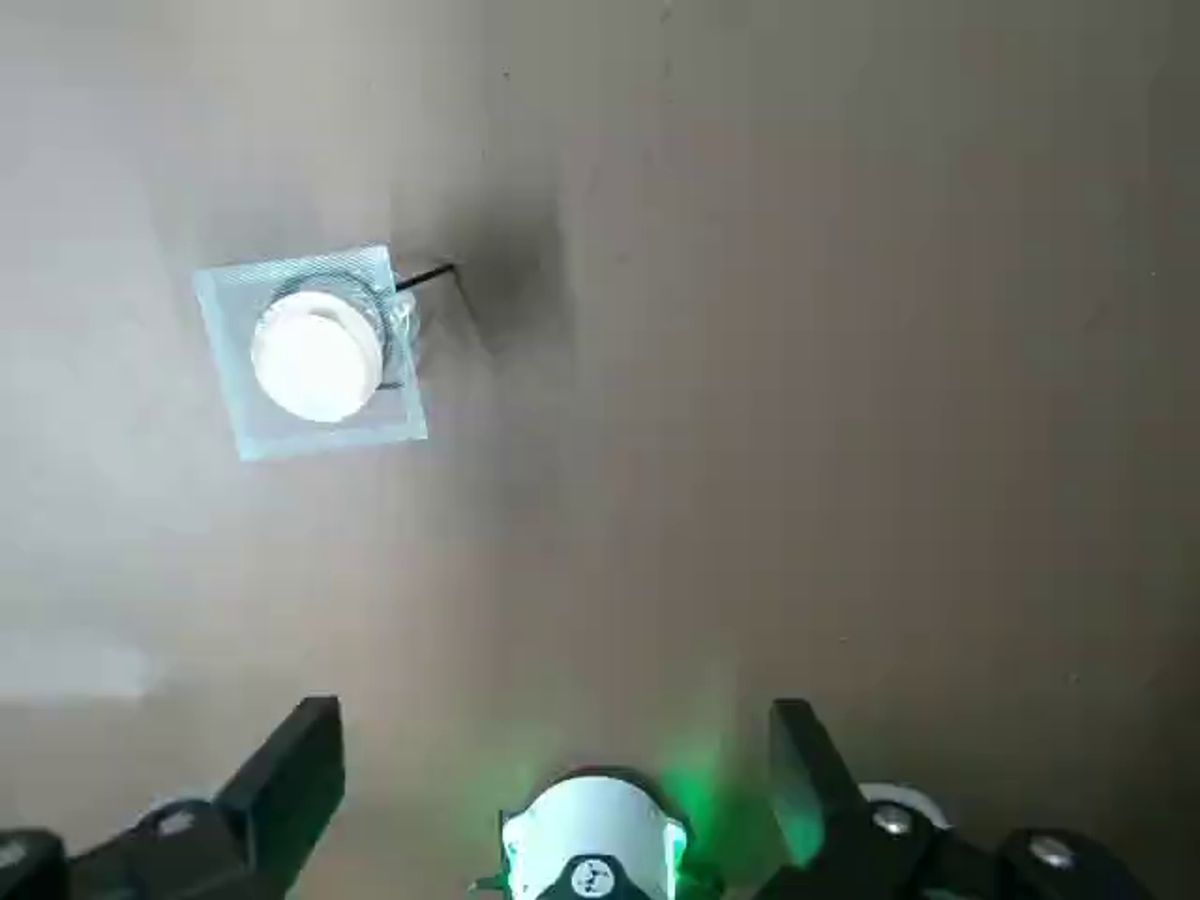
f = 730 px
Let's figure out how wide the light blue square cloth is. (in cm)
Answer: 13 centimetres
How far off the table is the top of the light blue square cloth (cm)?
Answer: 13 centimetres
